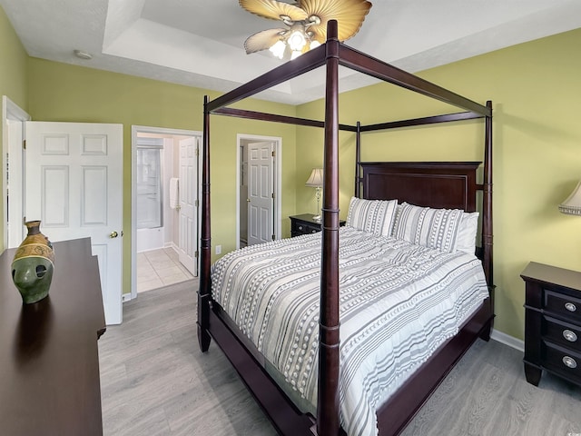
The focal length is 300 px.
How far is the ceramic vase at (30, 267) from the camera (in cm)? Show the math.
Edge pixels: (33, 220), (29, 304)
Real size ≈ 35.6 cm
Size in the image = √((33 - 29)² + (304 - 220)²) = 84 px
Depth = focal length × real size / size in the image = 300 × 35.6 / 84 = 127.1 cm
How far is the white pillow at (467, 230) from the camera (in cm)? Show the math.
Edge pixels: (469, 212), (464, 252)
Real size ≈ 33.9 cm
Size in the image = √((469 - 464)² + (252 - 212)²) = 40 px
Depth = focal length × real size / size in the image = 300 × 33.9 / 40 = 254.2 cm
